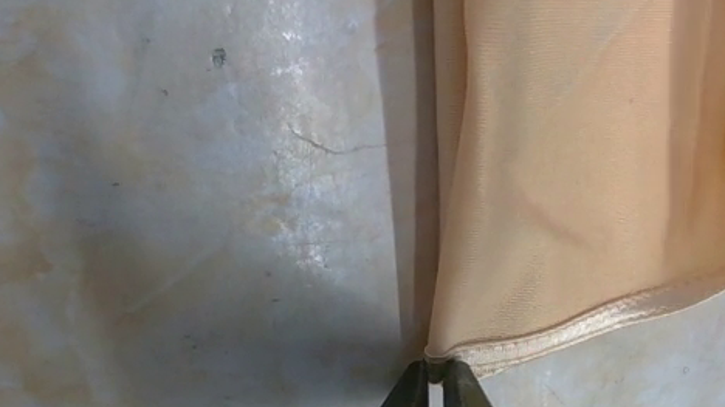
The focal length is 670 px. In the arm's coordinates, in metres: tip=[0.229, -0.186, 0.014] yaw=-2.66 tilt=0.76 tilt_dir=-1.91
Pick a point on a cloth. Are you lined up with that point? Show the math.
Cloth: pixel (700, 68)
Where the gripper would land if lowered vertically: (422, 370)
Offset right in the picture ≈ 0.080 m
Offset up in the picture ≈ 0.063 m
Picture right, in the arm's axes = (cos(yaw), sin(yaw)) = (cos(-2.66), sin(-2.66)) = (-0.886, -0.463)
Picture up, in the arm's axes = (-sin(yaw), cos(yaw)) = (0.463, -0.886)
Move = offset right × picture right + offset up × picture up = 0.080 × (-0.886, -0.463) + 0.063 × (0.463, -0.886) = (-0.042, -0.093) m
Goal = tip + move = (0.229, -0.186) + (-0.042, -0.093) = (0.187, -0.279) m
Length of the move = √((-0.042)² + (-0.093)²) = 0.102 m
Lined up (within 0.02 m)? 0.102 ≥ 0.02, so no
